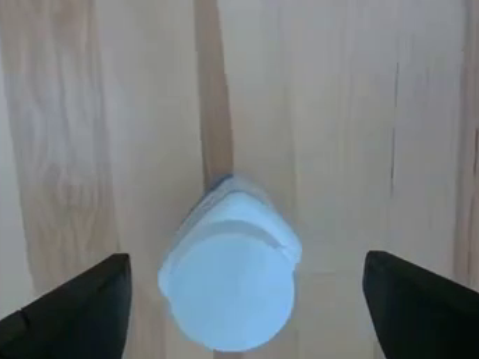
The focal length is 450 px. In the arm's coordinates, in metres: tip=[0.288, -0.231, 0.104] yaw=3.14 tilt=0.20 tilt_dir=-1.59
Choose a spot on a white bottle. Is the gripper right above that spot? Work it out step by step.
White bottle: at (234, 255)
Going straight down, the gripper lands at: (240, 247)
Error right in the image ≈ -0.002 m
Error up in the image ≈ -0.003 m
Image right, in the arm's axes = (cos(yaw), sin(yaw)) = (cos(3.14), sin(3.14)) = (-1.000, 0.002)
Image up, in the arm's axes = (-sin(yaw), cos(yaw)) = (-0.002, -1.000)
Move = error right × image right + error up × image up = -0.002 × (-1.000, 0.002) + (-0.003) × (-0.002, -1.000) = (0.002, 0.003) m
New position = tip + move = (0.288, -0.231) + (0.002, 0.003) = (0.290, -0.228) m
Length of the move = √(0.002² + 0.003²) = 0.004 m
Lined up (within 0.02 m)? 0.004 < 0.02, so yes
